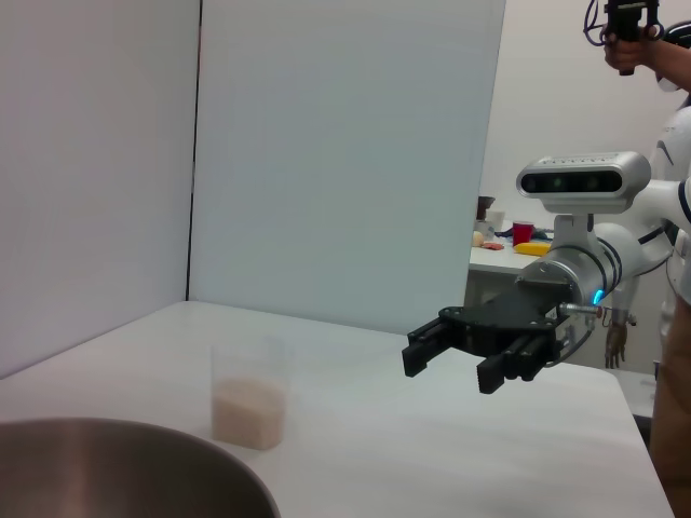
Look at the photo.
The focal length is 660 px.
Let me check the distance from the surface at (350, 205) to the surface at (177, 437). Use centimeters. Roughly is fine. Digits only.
53
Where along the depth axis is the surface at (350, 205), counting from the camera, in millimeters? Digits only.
895
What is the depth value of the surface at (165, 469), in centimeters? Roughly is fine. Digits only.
41
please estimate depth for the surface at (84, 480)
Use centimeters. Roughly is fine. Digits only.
41
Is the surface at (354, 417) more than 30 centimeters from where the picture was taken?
yes
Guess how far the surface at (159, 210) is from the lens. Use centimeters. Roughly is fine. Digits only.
87
